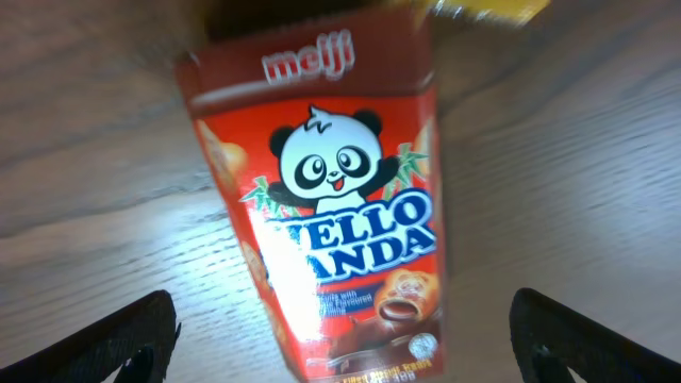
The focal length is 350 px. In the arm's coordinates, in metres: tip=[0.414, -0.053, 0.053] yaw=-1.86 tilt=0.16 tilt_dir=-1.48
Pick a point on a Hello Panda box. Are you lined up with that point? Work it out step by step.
Hello Panda box: at (341, 214)
Where the gripper would land: (326, 268)
Gap right in the image: about 0.004 m
Gap up in the image: about 0.020 m
Image right, in the arm's axes = (cos(yaw), sin(yaw)) = (cos(-1.86), sin(-1.86)) = (-0.285, -0.958)
Image up, in the arm's axes = (-sin(yaw), cos(yaw)) = (0.958, -0.285)
Move = gap right * image right + gap up * image up = 0.004 * (-0.285, -0.958) + 0.020 * (0.958, -0.285) = (0.018, -0.010) m
Goal = tip + move = (0.414, -0.053) + (0.018, -0.010) = (0.432, -0.063) m
Distance to move = sqrt(0.018^2 + (-0.010)^2) = 0.021 m
Lined up (within 0.02 m)? 0.021 >= 0.02, so no
